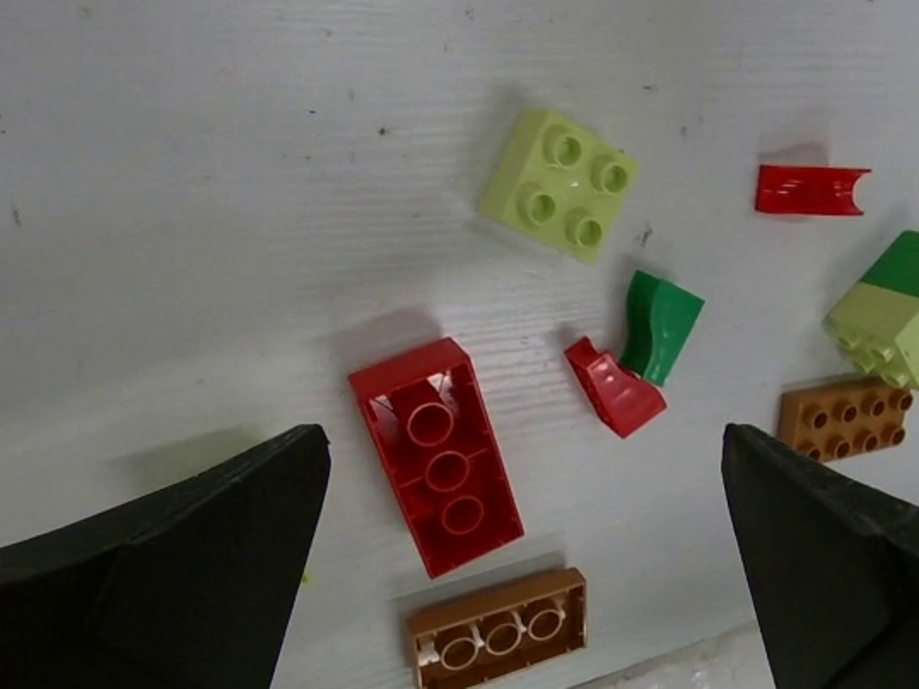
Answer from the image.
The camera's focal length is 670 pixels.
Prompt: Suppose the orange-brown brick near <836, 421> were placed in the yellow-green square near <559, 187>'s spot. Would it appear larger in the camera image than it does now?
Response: Yes.

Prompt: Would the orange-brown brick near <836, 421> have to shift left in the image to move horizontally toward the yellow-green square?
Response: Yes.

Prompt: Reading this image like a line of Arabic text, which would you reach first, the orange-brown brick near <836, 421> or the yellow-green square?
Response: The orange-brown brick.

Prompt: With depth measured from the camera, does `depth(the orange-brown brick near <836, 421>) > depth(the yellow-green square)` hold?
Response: Yes.

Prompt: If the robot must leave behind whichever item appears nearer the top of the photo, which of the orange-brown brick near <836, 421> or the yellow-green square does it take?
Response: The orange-brown brick.

